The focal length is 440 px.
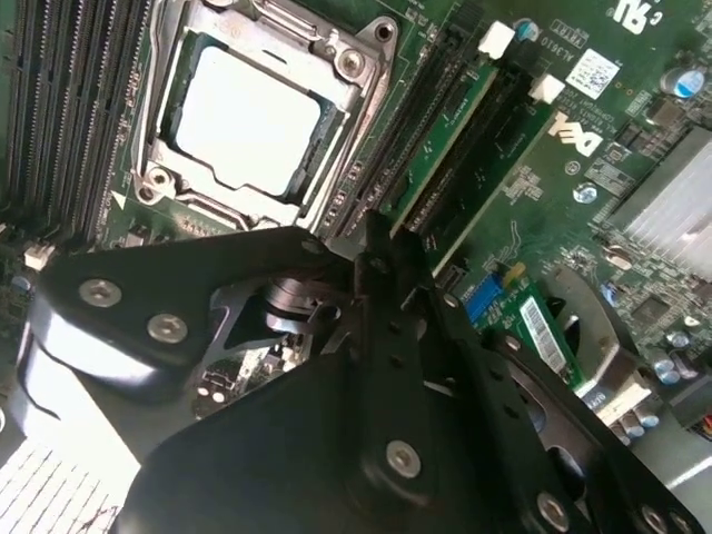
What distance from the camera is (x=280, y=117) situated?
151mm

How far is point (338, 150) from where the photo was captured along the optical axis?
159 millimetres

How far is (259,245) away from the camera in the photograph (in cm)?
10.8

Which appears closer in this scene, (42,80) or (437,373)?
(437,373)

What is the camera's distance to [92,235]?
187mm

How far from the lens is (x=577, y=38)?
13.9 cm

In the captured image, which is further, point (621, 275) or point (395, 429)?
point (621, 275)

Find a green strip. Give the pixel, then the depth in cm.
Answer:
[445, 146], 14.4 cm

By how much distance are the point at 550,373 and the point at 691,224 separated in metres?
0.088

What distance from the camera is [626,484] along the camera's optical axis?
0.085m

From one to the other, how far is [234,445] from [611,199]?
0.161 m

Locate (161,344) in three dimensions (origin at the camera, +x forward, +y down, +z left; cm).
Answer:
(7.1, 1.3, 3.1)

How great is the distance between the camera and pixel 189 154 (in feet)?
0.526

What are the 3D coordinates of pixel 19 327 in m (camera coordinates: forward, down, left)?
(0.219, 0.032, 0.168)

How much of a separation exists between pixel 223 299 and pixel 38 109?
130 millimetres

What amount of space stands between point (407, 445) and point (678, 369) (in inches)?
7.36

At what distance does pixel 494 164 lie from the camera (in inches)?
5.52

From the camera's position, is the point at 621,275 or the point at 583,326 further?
the point at 621,275
